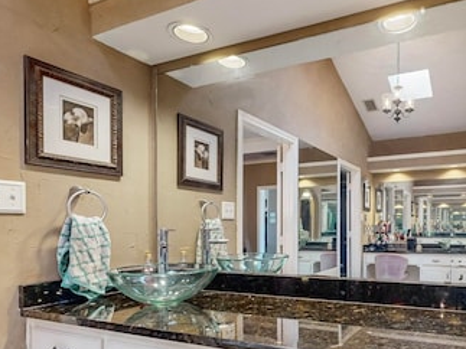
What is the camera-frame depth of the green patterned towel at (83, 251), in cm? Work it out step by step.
Edge pixels: (85, 216), (85, 297)
Real span parallel to the image plane ~ 32.4 cm
Span in the image = 297 - 216 = 81 px
Focal length ~ 400 px
Distance = focal length * real span / span in the image = 400 * 32.4 / 81 = 160.0 cm
